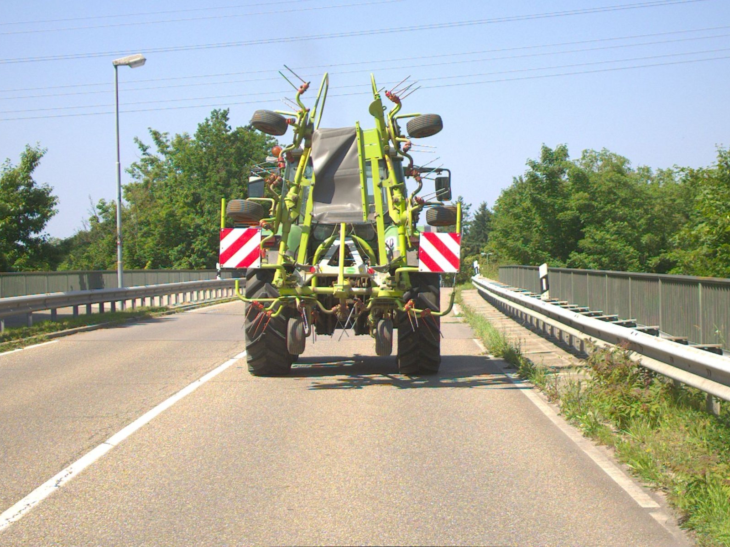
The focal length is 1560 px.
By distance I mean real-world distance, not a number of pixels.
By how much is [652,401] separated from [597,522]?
3815mm

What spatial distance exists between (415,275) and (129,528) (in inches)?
334

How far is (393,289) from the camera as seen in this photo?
53.8 ft

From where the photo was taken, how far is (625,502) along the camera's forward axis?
9139 millimetres

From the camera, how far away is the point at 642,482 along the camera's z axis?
9.85 meters

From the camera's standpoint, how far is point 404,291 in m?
16.4

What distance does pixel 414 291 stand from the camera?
1642 cm

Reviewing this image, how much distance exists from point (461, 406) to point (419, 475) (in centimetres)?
444

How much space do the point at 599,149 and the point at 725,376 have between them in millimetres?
63460

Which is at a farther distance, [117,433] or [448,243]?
[448,243]

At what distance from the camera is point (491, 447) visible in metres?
11.5

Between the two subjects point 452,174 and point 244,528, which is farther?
point 452,174

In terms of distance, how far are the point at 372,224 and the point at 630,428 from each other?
22.0 ft

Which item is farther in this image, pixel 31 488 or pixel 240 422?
pixel 240 422

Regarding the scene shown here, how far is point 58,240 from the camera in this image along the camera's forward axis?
53.2m

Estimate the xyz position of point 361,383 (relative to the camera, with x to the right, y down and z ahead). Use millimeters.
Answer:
(-36, 1194, 17108)

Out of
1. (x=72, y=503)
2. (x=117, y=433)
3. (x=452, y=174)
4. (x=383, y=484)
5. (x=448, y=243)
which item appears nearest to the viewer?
(x=72, y=503)

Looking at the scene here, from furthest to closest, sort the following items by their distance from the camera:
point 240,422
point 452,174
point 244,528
1. point 452,174
2. point 240,422
3. point 244,528

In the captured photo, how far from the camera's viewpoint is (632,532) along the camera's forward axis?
821cm

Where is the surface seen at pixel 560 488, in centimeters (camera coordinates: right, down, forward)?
(121, 132, 961)

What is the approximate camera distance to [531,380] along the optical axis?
56.6 feet

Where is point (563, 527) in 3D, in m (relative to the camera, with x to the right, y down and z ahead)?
(1.05, 1.34, 8.29)

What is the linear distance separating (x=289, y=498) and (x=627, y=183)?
52042mm
